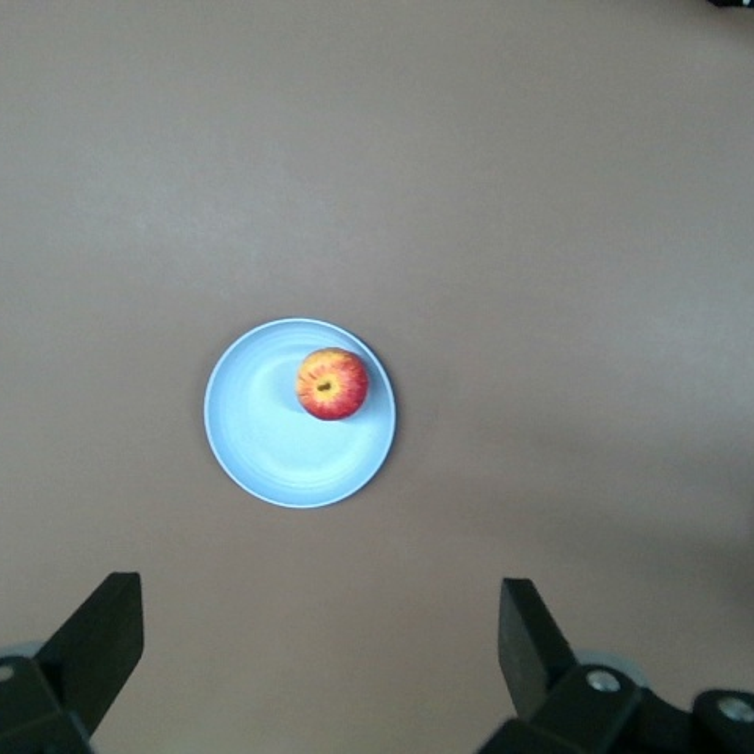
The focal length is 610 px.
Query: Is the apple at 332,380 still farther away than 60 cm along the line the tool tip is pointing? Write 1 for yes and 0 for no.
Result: 0
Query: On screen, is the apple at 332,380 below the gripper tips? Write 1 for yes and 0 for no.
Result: 0.
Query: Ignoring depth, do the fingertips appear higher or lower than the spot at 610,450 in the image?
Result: Lower.
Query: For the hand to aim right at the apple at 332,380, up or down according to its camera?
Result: Up.
